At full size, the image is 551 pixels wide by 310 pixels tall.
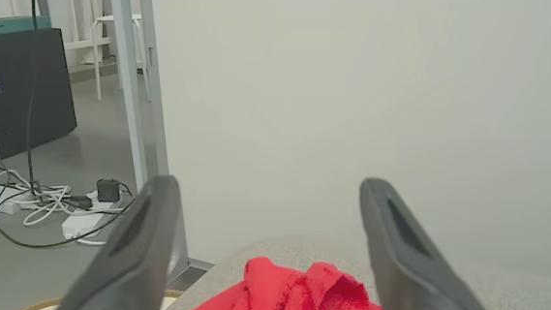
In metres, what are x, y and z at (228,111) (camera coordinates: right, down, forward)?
(-0.083, -0.075, 0.843)

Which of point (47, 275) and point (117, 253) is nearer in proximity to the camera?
point (117, 253)

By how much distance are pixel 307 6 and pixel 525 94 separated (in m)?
0.332

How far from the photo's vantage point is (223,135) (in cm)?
86.3

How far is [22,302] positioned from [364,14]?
92.7cm

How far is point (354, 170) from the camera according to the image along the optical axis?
0.762 metres

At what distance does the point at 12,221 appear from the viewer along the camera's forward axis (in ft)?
4.522

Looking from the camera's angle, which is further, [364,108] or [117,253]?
[364,108]

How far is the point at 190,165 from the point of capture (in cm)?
92.3

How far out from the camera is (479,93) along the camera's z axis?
64.4cm

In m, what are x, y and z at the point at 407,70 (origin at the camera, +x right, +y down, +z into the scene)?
(0.190, -0.121, 0.680)

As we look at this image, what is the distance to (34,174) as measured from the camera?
1.730 meters

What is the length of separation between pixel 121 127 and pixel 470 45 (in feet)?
6.294

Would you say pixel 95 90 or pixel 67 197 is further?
pixel 95 90

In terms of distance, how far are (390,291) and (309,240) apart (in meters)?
0.444

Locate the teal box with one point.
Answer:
(7,26)

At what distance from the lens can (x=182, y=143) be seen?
91.3 centimetres

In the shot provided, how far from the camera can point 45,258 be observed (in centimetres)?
119.3
